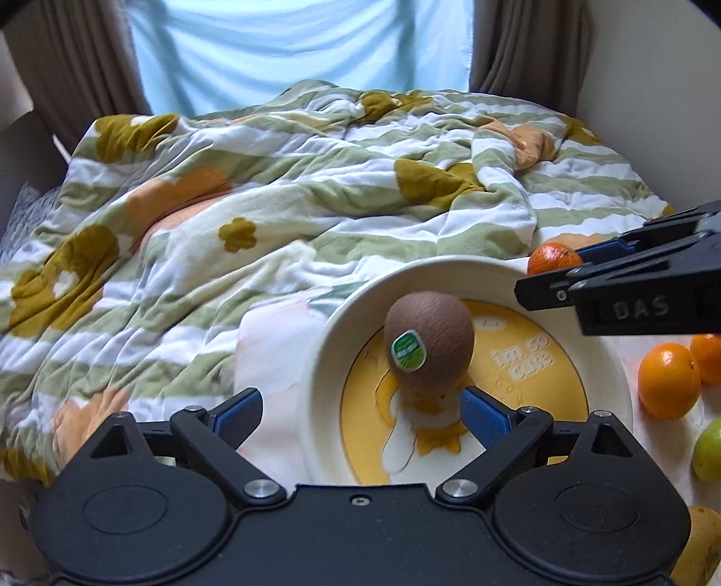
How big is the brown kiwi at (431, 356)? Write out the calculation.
Physical size ≈ 6.1 cm
Edge pixels: (423, 291), (437, 399)
Apparent size = √((437 - 423)² + (399 - 291)²) = 109 px
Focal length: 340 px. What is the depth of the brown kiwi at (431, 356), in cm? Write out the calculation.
Distance = focal length · physical size / apparent size = 340 · 6.1 / 109 = 19.0 cm
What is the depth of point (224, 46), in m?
0.87
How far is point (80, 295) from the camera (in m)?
0.51
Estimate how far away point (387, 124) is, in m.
0.81
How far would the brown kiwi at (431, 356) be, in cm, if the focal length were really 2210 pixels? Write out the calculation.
Distance = focal length · physical size / apparent size = 2210 · 6.1 / 109 = 123.7 cm
